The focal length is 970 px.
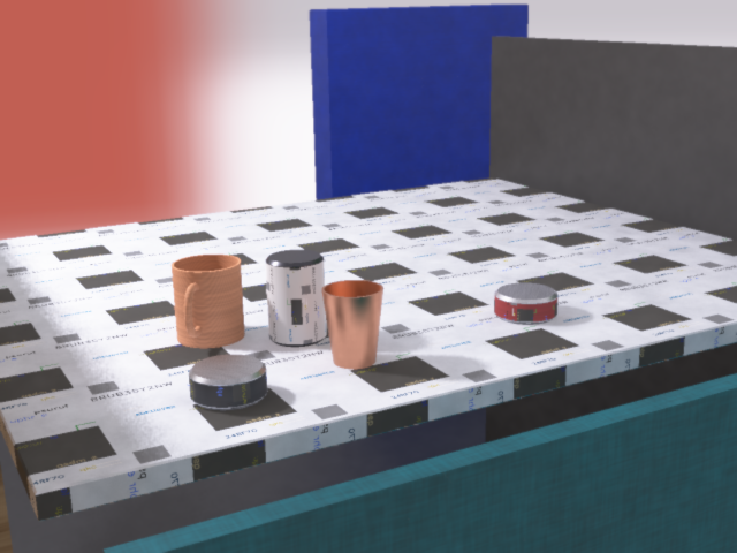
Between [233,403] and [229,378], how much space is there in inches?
1.07

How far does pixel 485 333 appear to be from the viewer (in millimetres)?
1252

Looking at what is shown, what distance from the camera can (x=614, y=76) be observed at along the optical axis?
1886 millimetres

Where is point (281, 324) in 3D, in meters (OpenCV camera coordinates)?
(-0.109, 0.060, 1.209)

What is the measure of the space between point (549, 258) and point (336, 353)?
0.576m

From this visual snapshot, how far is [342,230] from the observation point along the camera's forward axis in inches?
71.24

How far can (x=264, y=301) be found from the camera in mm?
1403

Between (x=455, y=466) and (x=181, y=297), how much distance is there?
663 mm

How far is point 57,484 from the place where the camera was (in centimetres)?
88.5

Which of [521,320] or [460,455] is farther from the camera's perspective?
[521,320]

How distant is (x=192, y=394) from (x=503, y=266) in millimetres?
666

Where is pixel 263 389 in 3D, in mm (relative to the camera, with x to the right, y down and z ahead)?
(-115, 124, 1054)

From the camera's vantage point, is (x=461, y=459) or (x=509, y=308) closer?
(x=461, y=459)

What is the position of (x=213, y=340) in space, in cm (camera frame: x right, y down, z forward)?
(-19.5, 8.1, 121.8)

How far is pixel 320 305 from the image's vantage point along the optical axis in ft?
3.992

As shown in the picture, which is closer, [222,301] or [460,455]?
[460,455]

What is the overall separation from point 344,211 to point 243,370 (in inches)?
37.58

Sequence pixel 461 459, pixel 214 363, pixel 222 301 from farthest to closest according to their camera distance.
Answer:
pixel 222 301 > pixel 214 363 > pixel 461 459

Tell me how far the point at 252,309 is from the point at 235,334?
0.136 meters

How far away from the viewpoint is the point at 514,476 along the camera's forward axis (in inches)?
25.43

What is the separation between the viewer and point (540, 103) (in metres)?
2.097

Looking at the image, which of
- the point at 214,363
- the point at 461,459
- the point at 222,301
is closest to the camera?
the point at 461,459

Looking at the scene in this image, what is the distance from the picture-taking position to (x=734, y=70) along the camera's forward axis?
1.633 metres
